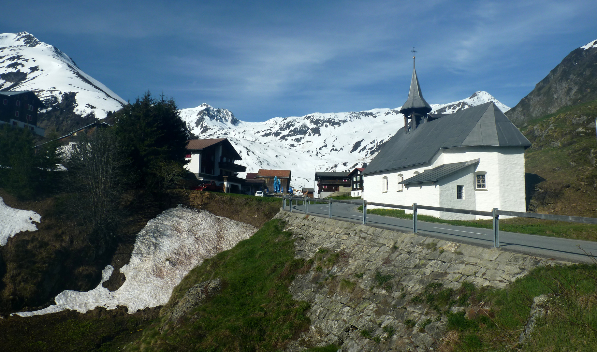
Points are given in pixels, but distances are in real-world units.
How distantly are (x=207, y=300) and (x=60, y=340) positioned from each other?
22.7 feet

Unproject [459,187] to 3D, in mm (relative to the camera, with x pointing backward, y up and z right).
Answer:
(-23672, -796, 11434)

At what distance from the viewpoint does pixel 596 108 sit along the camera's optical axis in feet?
121

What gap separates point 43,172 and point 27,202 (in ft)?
7.74

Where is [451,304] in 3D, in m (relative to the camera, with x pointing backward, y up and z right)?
(-6.32, -2.44, 2.89)

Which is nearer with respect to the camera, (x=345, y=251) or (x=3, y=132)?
(x=345, y=251)

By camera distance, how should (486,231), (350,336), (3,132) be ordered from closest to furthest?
(350,336) → (486,231) → (3,132)

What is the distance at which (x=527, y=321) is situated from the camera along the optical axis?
4984mm

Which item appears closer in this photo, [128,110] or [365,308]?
[365,308]

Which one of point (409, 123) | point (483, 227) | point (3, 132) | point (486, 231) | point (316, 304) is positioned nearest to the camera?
point (316, 304)

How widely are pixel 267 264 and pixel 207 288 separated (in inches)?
103

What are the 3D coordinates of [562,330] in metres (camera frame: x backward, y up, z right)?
(-4.45, -2.05, 3.51)

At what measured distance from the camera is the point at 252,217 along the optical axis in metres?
27.9

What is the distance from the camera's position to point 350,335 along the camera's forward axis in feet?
25.6

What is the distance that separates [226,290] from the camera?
12836 mm

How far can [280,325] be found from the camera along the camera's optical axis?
9609 millimetres

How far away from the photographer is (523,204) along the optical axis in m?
24.0

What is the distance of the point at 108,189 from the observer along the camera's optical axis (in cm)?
2131

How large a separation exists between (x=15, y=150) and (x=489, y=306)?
102 feet

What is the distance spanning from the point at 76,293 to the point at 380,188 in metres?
26.6

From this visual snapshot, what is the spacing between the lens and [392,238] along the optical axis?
10.1 metres

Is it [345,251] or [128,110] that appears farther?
[128,110]

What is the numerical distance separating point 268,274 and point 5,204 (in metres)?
19.5
